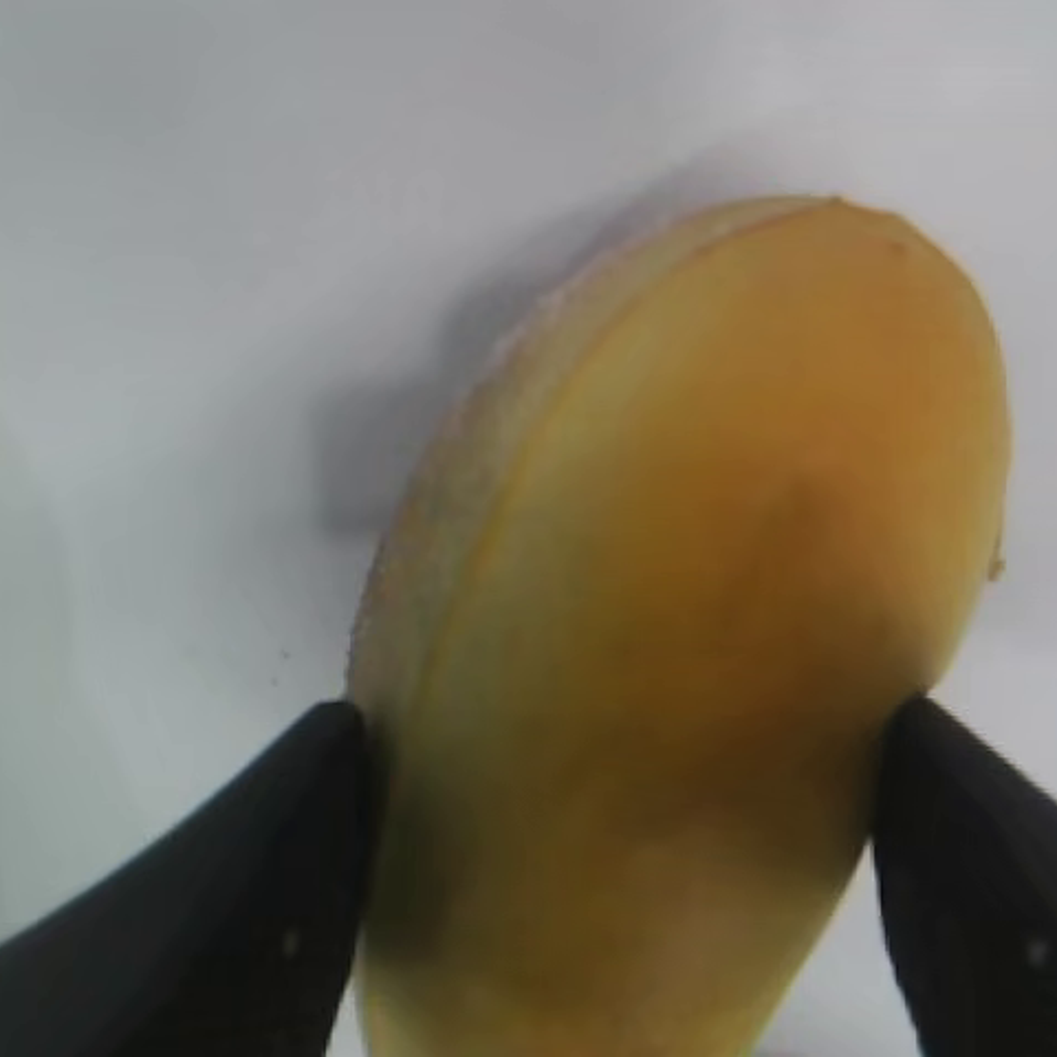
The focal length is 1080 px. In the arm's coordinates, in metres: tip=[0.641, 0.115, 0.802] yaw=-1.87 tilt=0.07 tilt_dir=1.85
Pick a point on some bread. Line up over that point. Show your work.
Bread: pixel (714, 595)
Where the gripper would land: (623, 778)
Gap right in the picture ≈ 0.008 m
Gap up in the picture ≈ 0.029 m
Picture right, in the arm's axes = (cos(yaw), sin(yaw)) = (cos(-1.87), sin(-1.87)) = (-0.295, -0.956)
Picture up, in the arm's axes = (-sin(yaw), cos(yaw)) = (0.956, -0.295)
Move = gap right · picture right + gap up · picture up = 0.008 · (-0.295, -0.956) + 0.029 · (0.956, -0.295) = (0.025, -0.016) m
Goal = tip + move = (0.641, 0.115) + (0.025, -0.016) = (0.666, 0.099) m
Length of the move = √(0.025² + (-0.016)²) = 0.030 m
Lined up before the move (within 0.02 m)? 0.030 ≥ 0.02, so no
